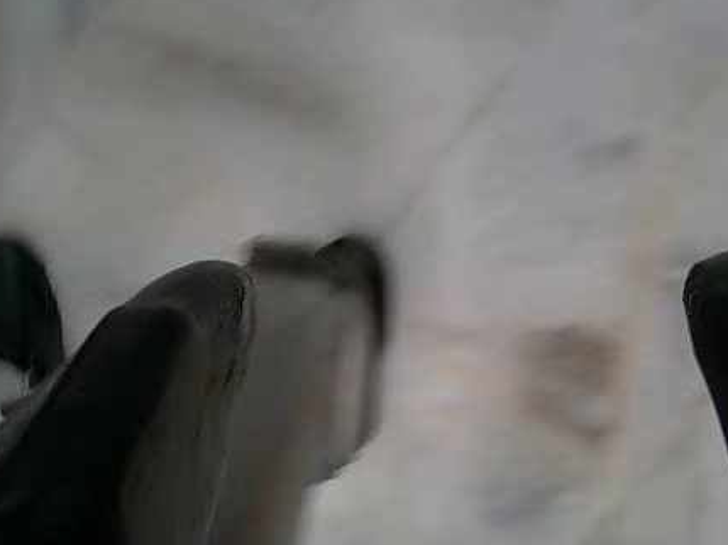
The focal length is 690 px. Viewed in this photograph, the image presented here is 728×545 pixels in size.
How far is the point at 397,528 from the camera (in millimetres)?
639

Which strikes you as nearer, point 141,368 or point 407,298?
point 141,368

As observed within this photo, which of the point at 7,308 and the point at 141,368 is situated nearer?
the point at 141,368

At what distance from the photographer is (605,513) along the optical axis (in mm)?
619

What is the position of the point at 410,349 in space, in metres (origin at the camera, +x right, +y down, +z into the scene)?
(0.041, 0.067, 0.605)

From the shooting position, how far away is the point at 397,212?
0.597m

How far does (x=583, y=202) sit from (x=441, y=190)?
123mm

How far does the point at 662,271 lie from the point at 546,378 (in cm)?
13.8

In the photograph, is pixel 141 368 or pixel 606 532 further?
pixel 606 532

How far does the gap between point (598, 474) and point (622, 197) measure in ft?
0.821

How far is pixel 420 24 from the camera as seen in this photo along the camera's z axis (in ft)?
1.858

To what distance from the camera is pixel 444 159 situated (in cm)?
58.8

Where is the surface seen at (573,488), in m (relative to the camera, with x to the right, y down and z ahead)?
(0.190, 0.196, 0.616)

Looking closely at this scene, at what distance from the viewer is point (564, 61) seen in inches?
22.15

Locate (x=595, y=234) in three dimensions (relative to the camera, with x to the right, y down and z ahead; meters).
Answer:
(0.201, -0.034, 0.590)

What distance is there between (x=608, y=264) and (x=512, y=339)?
0.350 ft

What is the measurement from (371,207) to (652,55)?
26.5 centimetres

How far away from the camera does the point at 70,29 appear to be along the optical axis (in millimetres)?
598

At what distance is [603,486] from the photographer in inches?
24.19

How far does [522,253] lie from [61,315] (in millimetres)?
430

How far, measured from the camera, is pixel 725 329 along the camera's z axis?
0.284 feet
